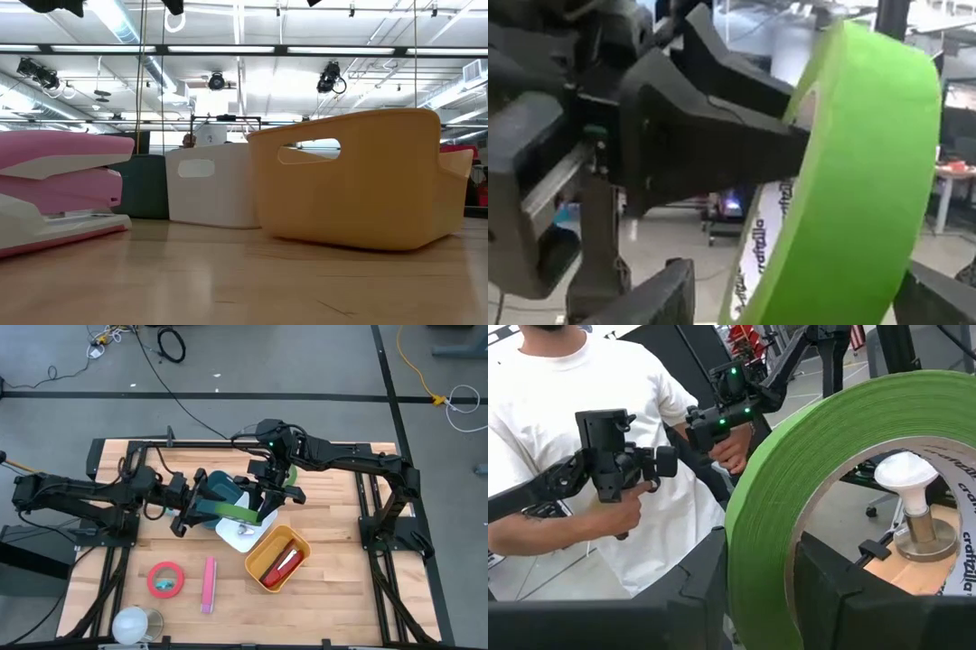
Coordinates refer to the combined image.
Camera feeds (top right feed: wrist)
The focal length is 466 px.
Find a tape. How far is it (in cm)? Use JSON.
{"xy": [846, 213], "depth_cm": 9.2}
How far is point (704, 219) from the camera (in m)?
4.49
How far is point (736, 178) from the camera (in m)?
0.18
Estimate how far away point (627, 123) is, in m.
0.15
